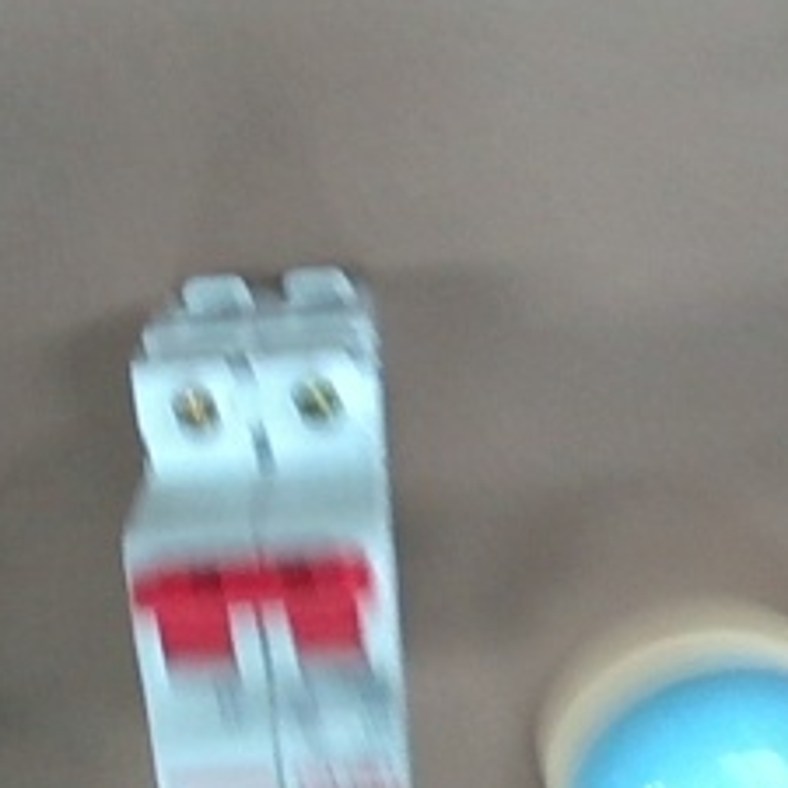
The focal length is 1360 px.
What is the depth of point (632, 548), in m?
0.256
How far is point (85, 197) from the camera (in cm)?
23.1
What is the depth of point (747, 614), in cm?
25.9
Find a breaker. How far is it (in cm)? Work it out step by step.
Pixel: (267, 558)
Edges: (123, 562), (395, 541)
Size in pixels = √((395 - 123)² + (562 - 541)²) = 273 px
Real size ≈ 3.7 cm
Distance = focal length × real size / size in pixels = 1360 × 3.7 / 273 = 18.4 cm
